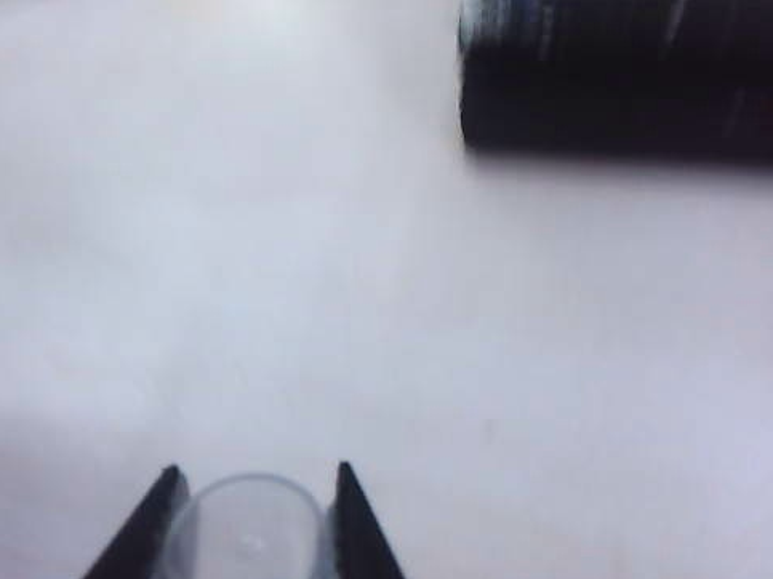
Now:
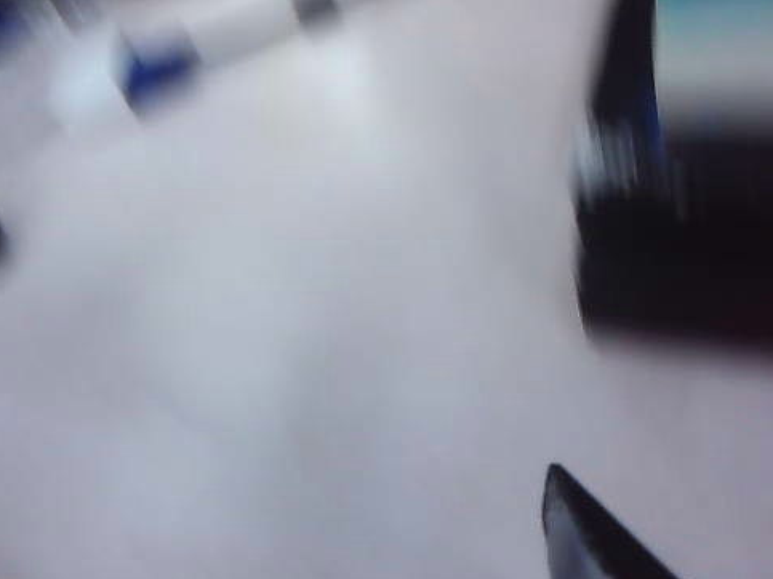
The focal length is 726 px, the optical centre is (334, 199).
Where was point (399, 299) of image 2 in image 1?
[304, 151]
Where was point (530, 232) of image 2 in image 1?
[423, 88]
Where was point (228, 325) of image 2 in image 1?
[142, 182]
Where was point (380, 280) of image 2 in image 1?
[286, 136]
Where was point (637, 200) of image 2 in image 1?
[511, 42]
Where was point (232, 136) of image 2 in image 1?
[139, 7]
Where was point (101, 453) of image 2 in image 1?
[23, 300]
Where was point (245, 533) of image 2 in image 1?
[166, 354]
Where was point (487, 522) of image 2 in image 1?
[379, 326]
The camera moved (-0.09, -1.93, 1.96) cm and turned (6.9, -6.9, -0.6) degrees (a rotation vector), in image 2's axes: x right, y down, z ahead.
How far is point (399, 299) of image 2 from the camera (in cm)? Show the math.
In image 1: (304, 151)
Lens distortion: small
Without the rotation = (304, 151) rotated by (-6.9, 6.9, 0.6) degrees = (392, 239)
Shift in y = 239 − 299 = -60 px
Pixels from centre = 239 − 199 = 40 px
Depth = (focal length × move down − pixels from centre × move ahead) ÷ shift = (726 × (-1.93) − 40 × 1.96) ÷ (-60) = (-1401.18 − 78.4) ÷ (-60) = -1479.58 ÷ (-60) = 24.7 cm
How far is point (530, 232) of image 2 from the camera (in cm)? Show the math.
In image 1: (423, 88)
Lens distortion: small
Without the rotation = (423, 88) rotated by (-6.9, 6.9, 0.6) degrees = (513, 176)
Shift in y = 176 − 232 = -56 px
Pixels from centre = 176 − 199 = -23 px
Depth = (focal length × move down − pixels from centre × move ahead) ÷ shift = (726 × (-1.93) − (-23) × 1.96) ÷ (-56) = (-1401.18 − (-45.08)) ÷ (-56) = -1356.1 ÷ (-56) = 24.2 cm
